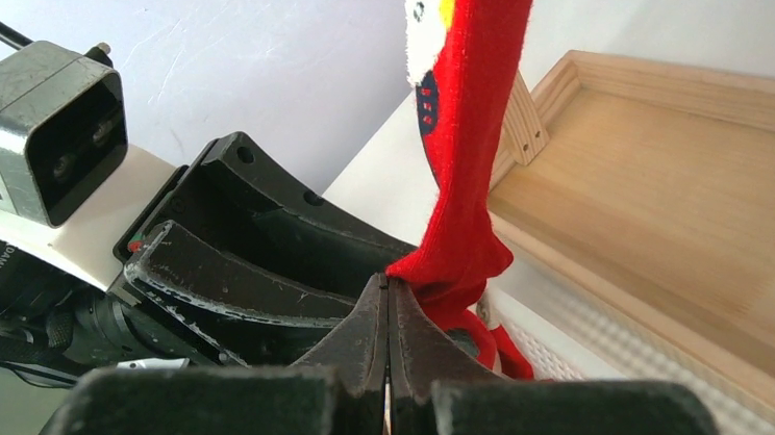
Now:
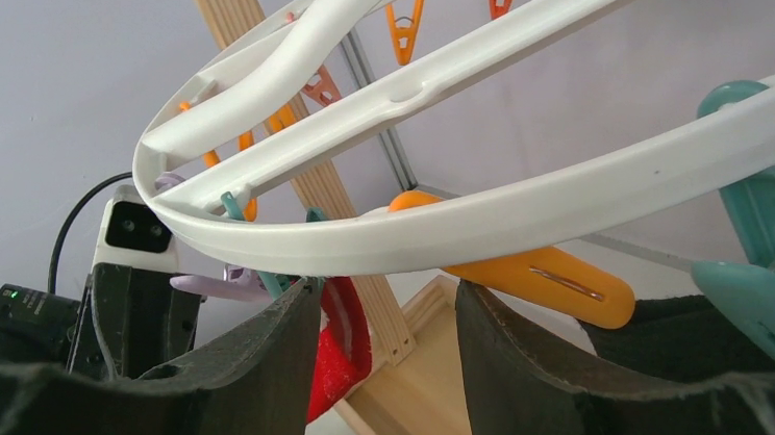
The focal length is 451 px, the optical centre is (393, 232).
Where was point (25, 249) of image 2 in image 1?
hidden
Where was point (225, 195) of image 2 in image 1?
out of view
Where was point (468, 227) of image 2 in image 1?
out of view
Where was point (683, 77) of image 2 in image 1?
out of view
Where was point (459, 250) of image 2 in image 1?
out of view
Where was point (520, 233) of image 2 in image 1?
out of view
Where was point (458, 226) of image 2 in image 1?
out of view
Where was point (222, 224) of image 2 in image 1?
out of view
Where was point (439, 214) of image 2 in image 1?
out of view
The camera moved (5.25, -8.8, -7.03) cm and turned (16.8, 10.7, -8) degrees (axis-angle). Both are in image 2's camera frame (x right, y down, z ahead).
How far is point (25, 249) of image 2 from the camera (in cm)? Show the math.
In image 1: hidden, so can't triangulate
Depth by eye ≈ 63.8 cm
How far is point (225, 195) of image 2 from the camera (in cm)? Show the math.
In image 1: out of view, so can't triangulate
Depth by eye ≈ 14.7 cm
